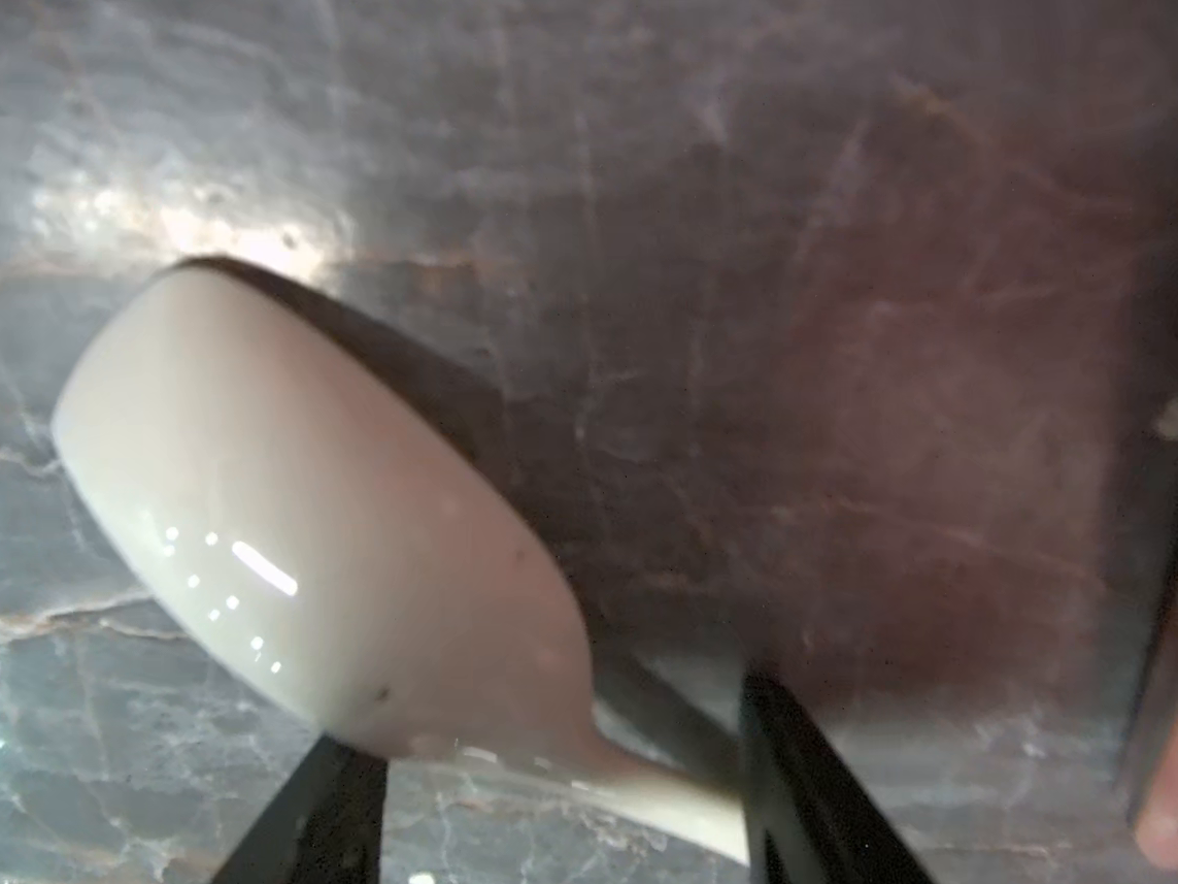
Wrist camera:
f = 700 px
* **grip width for the white spoon @ (314,533):** 30 millimeters
* **the white spoon @ (314,533) longest dimension:** 82 millimeters
* **the white spoon @ (314,533) distance from lens:** 66 millimeters
